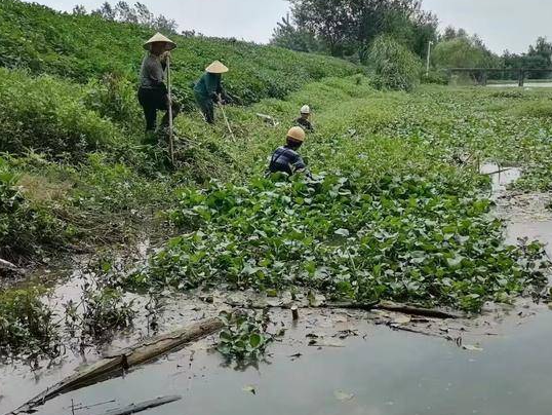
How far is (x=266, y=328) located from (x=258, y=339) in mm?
319

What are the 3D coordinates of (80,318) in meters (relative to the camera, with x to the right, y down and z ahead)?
(-1.47, 0.84, 4.82)

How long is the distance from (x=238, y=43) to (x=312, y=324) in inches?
1112

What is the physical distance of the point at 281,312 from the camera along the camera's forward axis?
16.5 ft

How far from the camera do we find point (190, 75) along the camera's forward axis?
17.1m

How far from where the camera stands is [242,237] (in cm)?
640

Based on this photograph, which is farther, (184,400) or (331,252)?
(331,252)

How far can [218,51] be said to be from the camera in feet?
76.8

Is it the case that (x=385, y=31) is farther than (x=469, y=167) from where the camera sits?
Yes

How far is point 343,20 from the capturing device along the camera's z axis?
4939 cm

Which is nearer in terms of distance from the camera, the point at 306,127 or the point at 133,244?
the point at 133,244

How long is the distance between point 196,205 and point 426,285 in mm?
3118

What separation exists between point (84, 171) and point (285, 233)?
3.41m

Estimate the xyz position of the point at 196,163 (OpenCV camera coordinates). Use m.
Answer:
(-1.19, -0.65, 9.69)

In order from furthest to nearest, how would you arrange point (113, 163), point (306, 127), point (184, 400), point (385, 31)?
point (385, 31)
point (306, 127)
point (113, 163)
point (184, 400)

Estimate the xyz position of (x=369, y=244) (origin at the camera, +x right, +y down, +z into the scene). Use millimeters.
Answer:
(867, 347, 5966)

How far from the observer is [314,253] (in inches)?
233

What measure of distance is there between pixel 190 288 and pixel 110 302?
803 mm

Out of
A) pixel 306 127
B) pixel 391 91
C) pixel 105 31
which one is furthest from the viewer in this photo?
pixel 391 91

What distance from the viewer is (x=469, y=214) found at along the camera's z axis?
7124mm

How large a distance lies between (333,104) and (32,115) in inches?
582

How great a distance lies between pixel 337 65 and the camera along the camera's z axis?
3525 centimetres

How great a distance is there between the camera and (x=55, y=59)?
13447 mm
